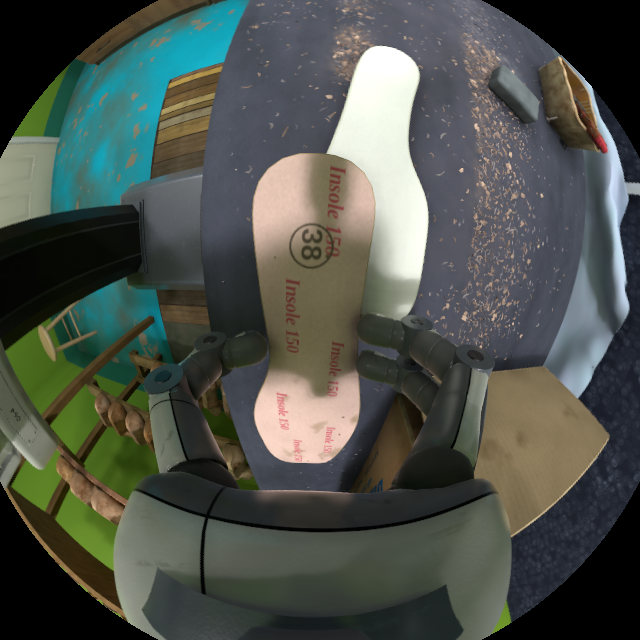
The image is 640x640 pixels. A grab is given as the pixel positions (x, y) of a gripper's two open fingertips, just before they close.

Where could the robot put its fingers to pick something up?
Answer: [[479, 65], [535, 129]]

